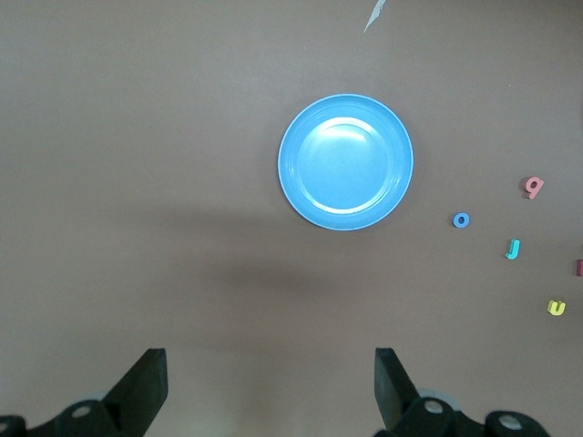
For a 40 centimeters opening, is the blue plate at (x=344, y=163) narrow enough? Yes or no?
yes

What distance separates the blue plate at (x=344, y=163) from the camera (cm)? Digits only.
53

